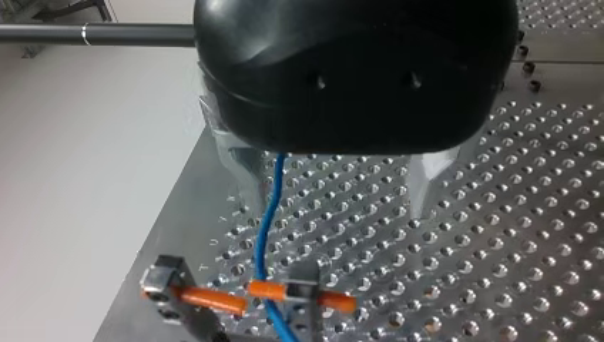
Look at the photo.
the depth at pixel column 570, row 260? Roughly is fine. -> 27 cm
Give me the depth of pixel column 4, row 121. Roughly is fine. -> 166 cm
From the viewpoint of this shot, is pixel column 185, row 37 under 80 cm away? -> Yes
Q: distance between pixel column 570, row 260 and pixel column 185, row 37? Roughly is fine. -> 51 cm
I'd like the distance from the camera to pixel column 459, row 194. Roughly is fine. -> 31 cm
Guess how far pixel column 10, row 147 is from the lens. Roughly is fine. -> 156 cm
